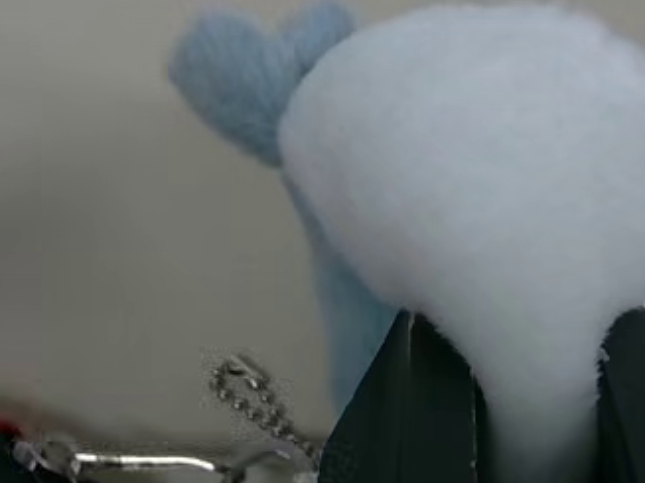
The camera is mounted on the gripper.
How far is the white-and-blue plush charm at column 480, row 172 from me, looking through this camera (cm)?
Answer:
6.9 cm
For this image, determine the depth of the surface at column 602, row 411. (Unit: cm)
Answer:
6.2 cm
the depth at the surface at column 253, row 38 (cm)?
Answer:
10.2 cm
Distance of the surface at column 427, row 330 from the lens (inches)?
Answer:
2.7 in
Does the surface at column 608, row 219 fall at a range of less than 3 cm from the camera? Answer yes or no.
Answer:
No
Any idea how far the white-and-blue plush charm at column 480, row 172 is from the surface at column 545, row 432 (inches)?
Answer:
0.9 in
